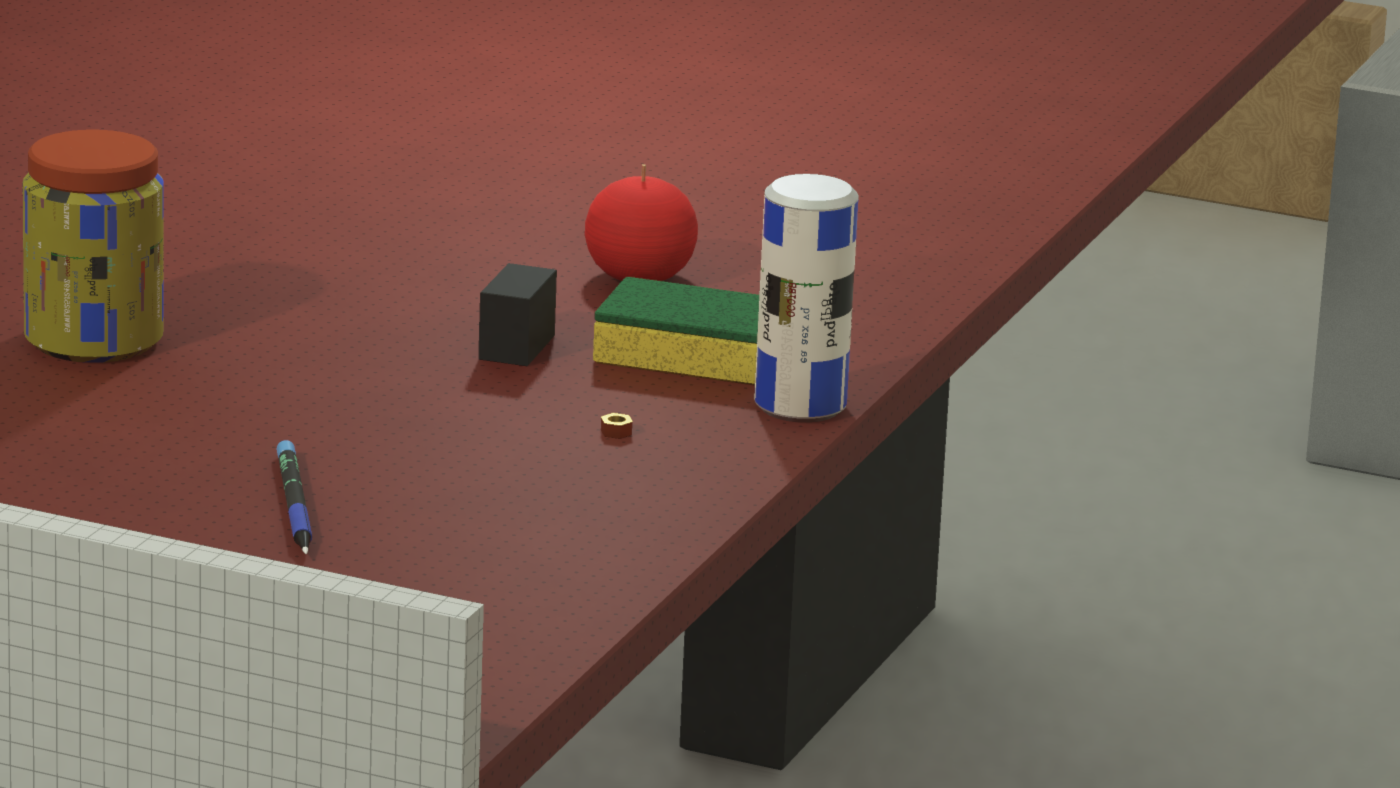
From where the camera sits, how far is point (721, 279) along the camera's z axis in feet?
10.013

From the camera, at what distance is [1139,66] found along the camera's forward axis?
11.440 feet

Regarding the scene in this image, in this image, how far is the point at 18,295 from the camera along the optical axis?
297.6 cm

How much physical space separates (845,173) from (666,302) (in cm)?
35.9

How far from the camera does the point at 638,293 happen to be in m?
2.931

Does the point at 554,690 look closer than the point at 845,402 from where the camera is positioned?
Yes

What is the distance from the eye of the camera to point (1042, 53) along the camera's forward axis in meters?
3.506

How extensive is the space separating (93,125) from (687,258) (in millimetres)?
473

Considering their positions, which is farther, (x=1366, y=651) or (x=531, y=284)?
(x=1366, y=651)

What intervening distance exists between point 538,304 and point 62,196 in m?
0.283

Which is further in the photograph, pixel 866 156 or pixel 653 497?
pixel 866 156

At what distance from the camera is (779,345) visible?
9.258 feet

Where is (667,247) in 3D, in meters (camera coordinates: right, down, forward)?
(-0.020, -0.088, 3.007)

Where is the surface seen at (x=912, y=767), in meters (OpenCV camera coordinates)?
(0.194, 0.340, 4.540)

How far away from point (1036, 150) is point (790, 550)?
118.0cm

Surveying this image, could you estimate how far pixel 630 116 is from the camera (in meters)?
3.338

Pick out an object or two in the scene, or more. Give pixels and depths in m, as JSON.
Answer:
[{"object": "jar", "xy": [93, 246], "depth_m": 2.847}, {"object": "pen", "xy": [294, 494], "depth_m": 2.685}]

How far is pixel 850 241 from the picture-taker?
2808mm
